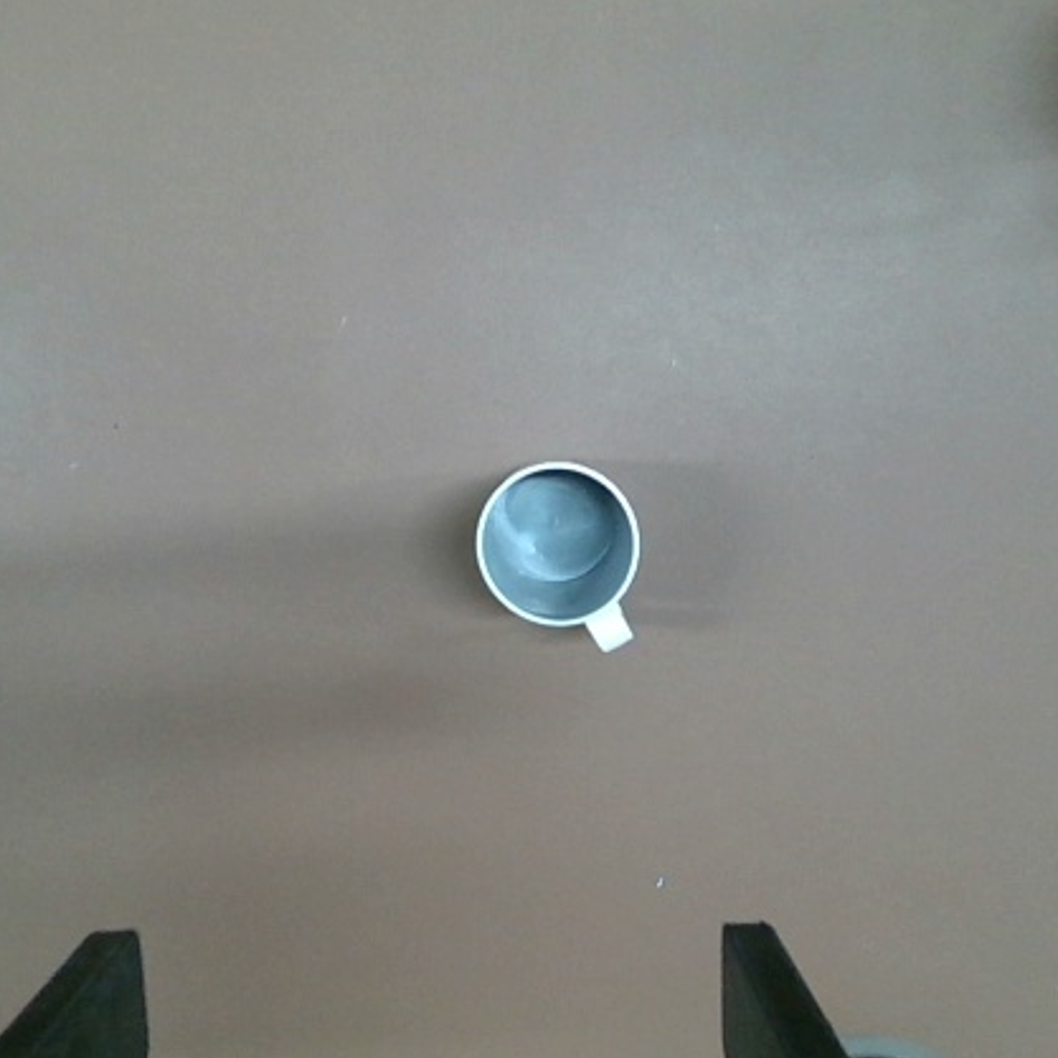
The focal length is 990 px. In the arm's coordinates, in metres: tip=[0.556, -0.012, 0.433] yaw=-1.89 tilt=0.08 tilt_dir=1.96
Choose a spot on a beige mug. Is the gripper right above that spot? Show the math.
Beige mug: pixel (561, 544)
Going straight down, the gripper lands at: (517, 567)
Error right in the picture: about 0.025 m
Error up in the picture: about 0.013 m
Picture right, in the arm's axes = (cos(yaw), sin(yaw)) = (cos(-1.89), sin(-1.89)) = (-0.314, -0.949)
Picture up, in the arm's axes = (-sin(yaw), cos(yaw)) = (0.949, -0.314)
Move = error right * picture right + error up * picture up = 0.025 * (-0.314, -0.949) + 0.013 * (0.949, -0.314) = (0.004, -0.028) m
Goal = tip + move = (0.556, -0.012) + (0.004, -0.028) = (0.560, -0.040) m
Length of the move = sqrt(0.004^2 + (-0.028)^2) = 0.028 m
Lined up (within 0.02 m)? 0.028 >= 0.02, so no
